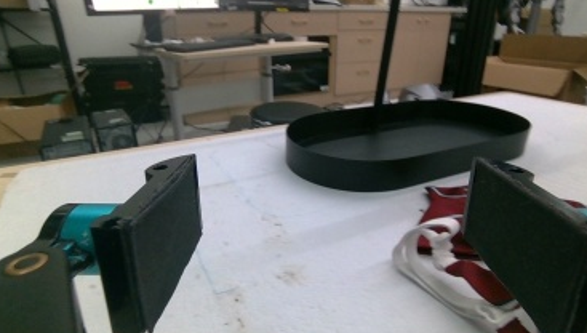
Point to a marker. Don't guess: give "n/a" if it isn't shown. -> n/a
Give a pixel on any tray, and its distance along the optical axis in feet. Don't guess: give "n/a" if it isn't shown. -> (x=359, y=168), 1.0 ft
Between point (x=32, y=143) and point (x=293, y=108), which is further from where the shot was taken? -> Point (x=32, y=143)
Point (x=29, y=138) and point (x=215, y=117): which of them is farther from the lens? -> Point (x=215, y=117)
